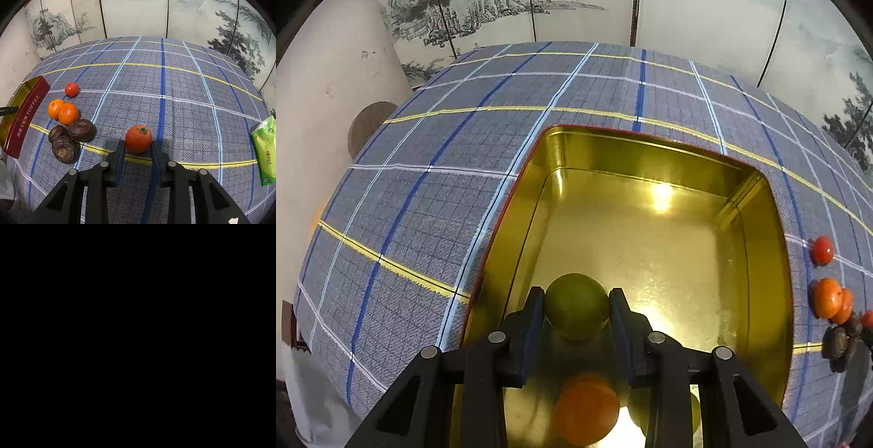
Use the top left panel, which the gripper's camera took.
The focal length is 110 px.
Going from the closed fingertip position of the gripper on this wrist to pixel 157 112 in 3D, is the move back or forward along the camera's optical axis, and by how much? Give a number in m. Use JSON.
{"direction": "forward", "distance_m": 0.032}

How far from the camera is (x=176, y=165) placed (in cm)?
7.3

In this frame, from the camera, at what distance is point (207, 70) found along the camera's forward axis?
23.8cm

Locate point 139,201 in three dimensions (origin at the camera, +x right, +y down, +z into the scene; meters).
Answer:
(0.002, 0.099, 0.095)

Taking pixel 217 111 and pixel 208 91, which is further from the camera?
pixel 208 91

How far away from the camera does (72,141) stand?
0.395ft

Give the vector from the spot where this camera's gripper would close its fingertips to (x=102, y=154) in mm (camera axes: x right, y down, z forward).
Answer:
(-47, 14, 0)

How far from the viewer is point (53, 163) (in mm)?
118

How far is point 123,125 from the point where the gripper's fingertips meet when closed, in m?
0.039

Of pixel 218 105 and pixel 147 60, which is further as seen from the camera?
pixel 147 60

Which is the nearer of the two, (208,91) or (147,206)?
(147,206)

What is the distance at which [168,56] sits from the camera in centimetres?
27.3

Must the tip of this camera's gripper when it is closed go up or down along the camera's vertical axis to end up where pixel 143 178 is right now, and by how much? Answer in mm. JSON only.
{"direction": "down", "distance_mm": 37}

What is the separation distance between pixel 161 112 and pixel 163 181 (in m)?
0.112

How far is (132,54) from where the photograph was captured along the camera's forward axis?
28.3 centimetres

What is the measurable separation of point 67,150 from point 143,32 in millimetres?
874

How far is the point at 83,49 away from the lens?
0.375 meters

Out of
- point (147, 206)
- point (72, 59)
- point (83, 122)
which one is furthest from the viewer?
point (72, 59)

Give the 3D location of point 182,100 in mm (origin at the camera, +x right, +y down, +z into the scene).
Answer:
(81, -30, 174)

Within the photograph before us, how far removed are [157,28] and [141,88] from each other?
28.69 inches

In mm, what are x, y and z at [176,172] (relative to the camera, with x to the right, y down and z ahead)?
(29, 40, 66)

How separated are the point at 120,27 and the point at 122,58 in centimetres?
63.4

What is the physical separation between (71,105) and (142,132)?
0.123 m

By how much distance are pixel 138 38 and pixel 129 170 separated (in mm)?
503

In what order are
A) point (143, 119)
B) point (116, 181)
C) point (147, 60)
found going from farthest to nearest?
point (147, 60), point (143, 119), point (116, 181)

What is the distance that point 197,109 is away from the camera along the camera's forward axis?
0.532ft

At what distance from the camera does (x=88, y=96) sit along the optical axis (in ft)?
0.625
